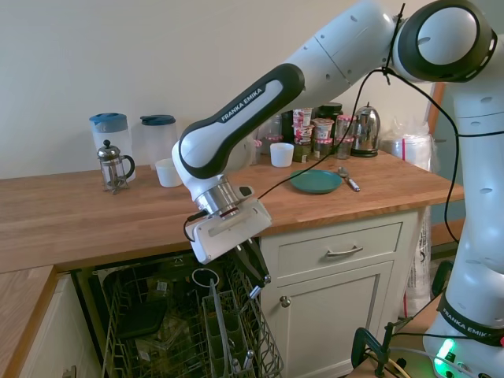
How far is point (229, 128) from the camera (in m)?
0.524
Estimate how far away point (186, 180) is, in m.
0.657
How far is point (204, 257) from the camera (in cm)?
59.3
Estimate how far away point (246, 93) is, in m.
0.515
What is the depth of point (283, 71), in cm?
49.9
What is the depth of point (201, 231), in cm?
60.4
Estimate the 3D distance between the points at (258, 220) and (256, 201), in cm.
4.3
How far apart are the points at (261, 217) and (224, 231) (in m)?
0.109
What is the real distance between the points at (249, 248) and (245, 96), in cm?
31.3
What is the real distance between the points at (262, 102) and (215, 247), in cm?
28.4
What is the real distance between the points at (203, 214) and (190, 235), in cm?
5.5
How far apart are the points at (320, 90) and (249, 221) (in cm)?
30.7
